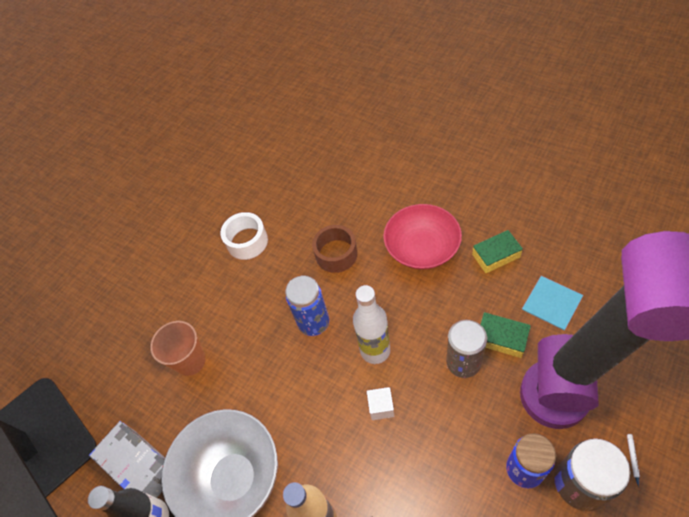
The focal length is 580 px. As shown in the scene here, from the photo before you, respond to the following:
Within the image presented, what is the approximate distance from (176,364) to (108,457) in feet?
0.64

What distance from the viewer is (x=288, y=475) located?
1032mm

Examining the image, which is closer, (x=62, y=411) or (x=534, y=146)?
(x=62, y=411)

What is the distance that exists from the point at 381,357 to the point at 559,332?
349 millimetres

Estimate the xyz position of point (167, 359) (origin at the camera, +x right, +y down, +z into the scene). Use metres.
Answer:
(-0.350, 0.200, 1.139)

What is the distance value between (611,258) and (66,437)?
114.1 cm

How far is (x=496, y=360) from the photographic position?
3.608 feet

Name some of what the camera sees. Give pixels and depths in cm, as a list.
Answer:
- sponge (505, 334): 109.1 cm
- bowl (422, 236): 126.5 cm
- bottle (371, 327): 100.0 cm

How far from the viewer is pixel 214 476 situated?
1042mm

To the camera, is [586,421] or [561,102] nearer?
[586,421]

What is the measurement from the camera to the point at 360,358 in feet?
3.72

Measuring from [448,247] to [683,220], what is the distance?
1.628 feet

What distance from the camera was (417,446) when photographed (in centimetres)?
103.2

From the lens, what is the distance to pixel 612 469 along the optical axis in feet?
2.81

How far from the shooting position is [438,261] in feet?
3.99

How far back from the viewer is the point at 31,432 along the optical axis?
112.1cm

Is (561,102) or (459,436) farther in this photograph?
(561,102)

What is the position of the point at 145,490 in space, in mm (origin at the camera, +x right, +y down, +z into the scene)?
(-343, 399, 991)
